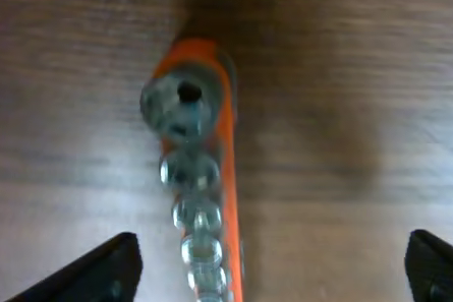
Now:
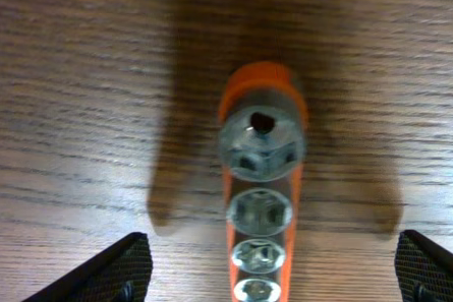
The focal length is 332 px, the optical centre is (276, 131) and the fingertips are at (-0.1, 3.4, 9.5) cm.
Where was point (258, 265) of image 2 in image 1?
[202, 229]
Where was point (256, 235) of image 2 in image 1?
[192, 196]
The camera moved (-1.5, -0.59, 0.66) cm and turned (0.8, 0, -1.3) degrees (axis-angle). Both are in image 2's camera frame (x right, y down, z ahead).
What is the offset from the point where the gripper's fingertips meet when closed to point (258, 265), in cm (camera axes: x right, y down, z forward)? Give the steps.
Match in image 1: (202, 229)
Lens distortion: small
With the camera's turn undone = (202, 229) rotated by (-0.8, 0, 1.3) degrees = (199, 232)
Disparity in x = 199 - 258 = -59 px
Pixels from centre = 199 - 276 = -77 px
Depth = (focal length × move right - pixels from centre × move ahead) / disparity = (332 × (-1.5) - (-77) × 0.66) / (-59) = (-498 - (-50.82)) / (-59) = -447.18 / (-59) = 7.6 cm
Right of the camera = (x - centre x) × depth / focal length = (258 - 276) × 7.6 / 332 = -0.4 cm
Down from the camera = (y - centre y) × depth / focal length = (265 - 131) × 7.6 / 332 = 3.1 cm
Offset = (right, down, depth) - fingertips = (-0.4, 3.1, 7.6) - (-0.1, 3.4, 9.5) = (-0.3, -0.3, -1.9) cm
Between the fingers? maybe
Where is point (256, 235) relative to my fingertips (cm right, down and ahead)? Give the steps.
Match in image 1: (192, 196)
Lens distortion: small
With the camera's turn undone = (192, 196) rotated by (-0.8, 0, 1.3) degrees = (190, 199)
Disparity in x = 190 - 256 = -66 px
Pixels from centre = 190 - 276 = -86 px
Depth = (focal length × move right - pixels from centre × move ahead) / disparity = (332 × (-1.5) - (-86) × 0.66) / (-66) = (-498 - (-56.76)) / (-66) = -441.24 / (-66) = 6.7 cm
Right of the camera = (x - centre x) × depth / focal length = (256 - 276) × 6.7 / 332 = -0.4 cm
Down from the camera = (y - centre y) × depth / focal length = (235 - 131) × 6.7 / 332 = 2.1 cm
Offset = (right, down, depth) - fingertips = (-0.4, 2.1, 6.7) - (-0.1, 3.4, 9.5) = (-0.3, -1.3, -2.8) cm
Between the fingers? no
